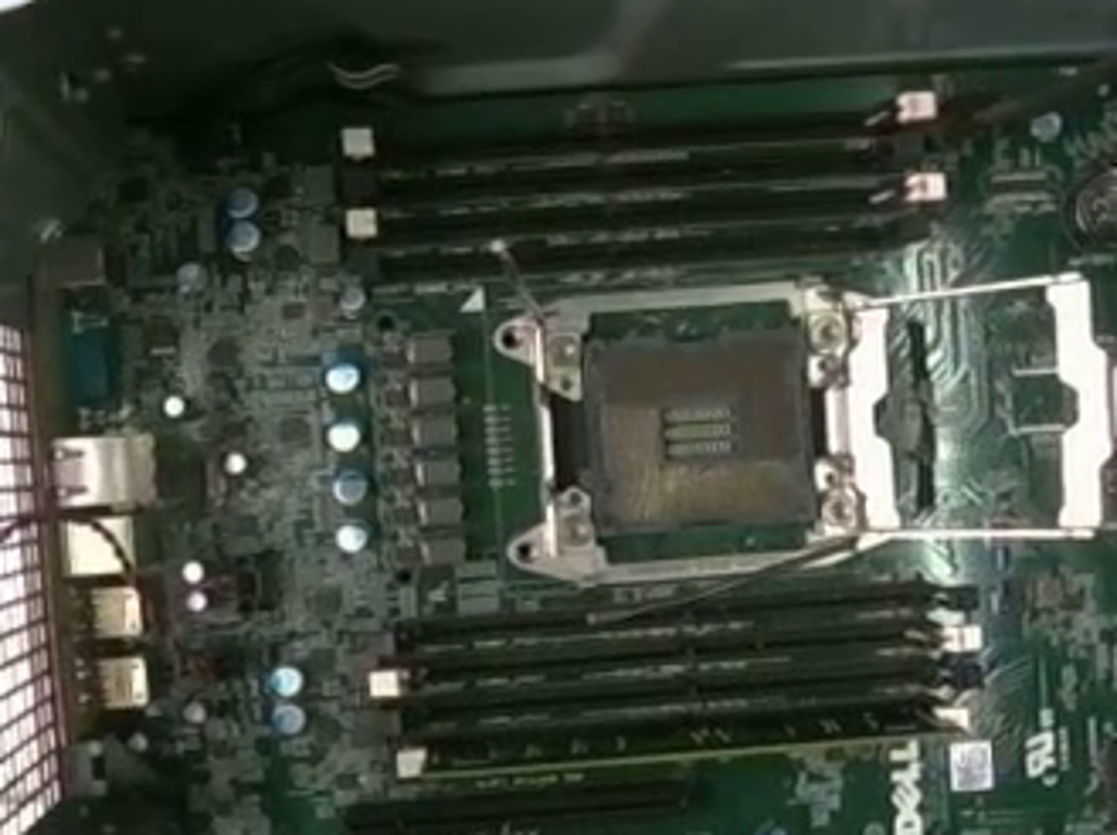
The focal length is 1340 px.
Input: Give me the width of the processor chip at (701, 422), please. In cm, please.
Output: 5.8
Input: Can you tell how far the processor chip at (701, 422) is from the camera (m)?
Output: 0.352
